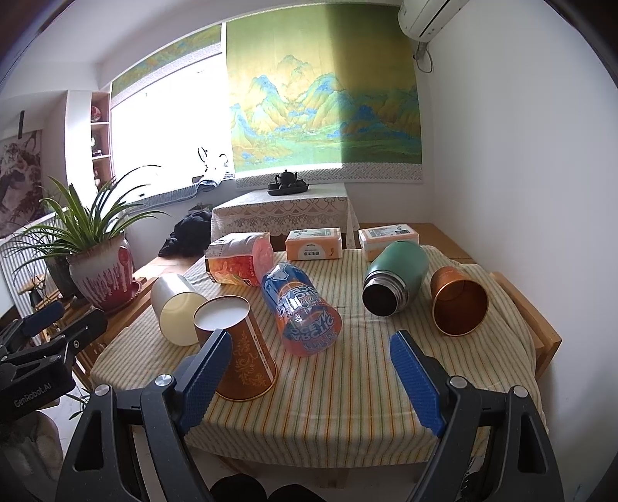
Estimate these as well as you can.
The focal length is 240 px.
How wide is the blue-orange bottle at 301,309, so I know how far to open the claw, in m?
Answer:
0.056
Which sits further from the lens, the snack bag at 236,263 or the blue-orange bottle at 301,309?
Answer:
snack bag
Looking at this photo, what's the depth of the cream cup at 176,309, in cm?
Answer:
25.0
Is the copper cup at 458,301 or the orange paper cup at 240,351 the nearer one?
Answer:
orange paper cup
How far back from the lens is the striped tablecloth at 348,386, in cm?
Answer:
21.2
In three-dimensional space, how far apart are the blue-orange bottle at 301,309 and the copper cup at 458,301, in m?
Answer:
0.230
